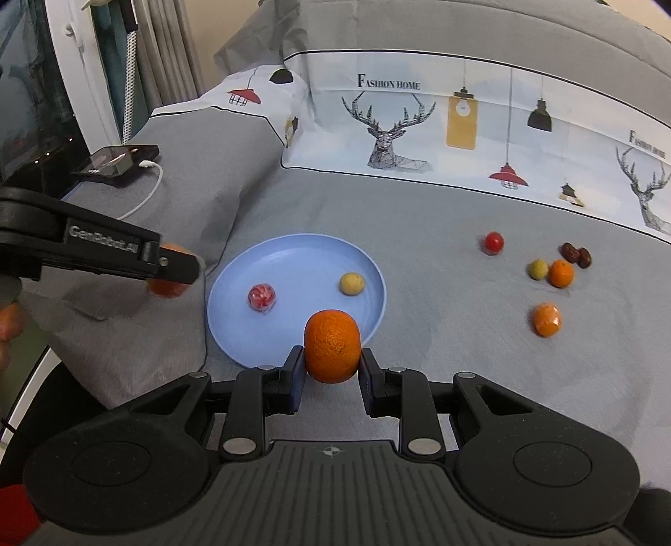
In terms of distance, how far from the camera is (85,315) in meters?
0.237

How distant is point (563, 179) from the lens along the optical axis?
1.600ft

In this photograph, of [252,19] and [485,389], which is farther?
[252,19]

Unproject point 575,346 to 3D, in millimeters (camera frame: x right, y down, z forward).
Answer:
(283, 76, 282)

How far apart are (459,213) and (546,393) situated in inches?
12.05

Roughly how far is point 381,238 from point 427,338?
6.68 inches

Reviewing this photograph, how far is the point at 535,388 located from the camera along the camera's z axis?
0.259 metres

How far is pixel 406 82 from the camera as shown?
1.754ft

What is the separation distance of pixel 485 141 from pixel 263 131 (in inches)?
16.89

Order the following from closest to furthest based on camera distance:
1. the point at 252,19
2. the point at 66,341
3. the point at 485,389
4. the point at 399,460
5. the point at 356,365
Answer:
1. the point at 399,460
2. the point at 485,389
3. the point at 356,365
4. the point at 66,341
5. the point at 252,19

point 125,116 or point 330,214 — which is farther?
point 125,116

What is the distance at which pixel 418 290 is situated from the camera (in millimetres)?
366

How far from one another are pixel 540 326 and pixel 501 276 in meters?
0.093

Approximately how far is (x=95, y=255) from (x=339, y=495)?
4.40 inches

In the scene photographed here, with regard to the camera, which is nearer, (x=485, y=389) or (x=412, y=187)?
(x=485, y=389)

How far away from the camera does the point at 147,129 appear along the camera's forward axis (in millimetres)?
418

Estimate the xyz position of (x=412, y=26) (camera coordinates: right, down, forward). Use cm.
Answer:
(15.6, -50.8, 45.8)

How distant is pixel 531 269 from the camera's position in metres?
0.361

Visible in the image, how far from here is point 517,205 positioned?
0.465 meters

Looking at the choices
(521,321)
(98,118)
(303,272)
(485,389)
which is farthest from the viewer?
(98,118)

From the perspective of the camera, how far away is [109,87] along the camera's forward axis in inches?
25.50

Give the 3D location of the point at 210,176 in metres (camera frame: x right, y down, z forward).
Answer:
(-0.163, -0.138, 0.375)

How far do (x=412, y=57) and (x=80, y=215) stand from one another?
2.115 feet
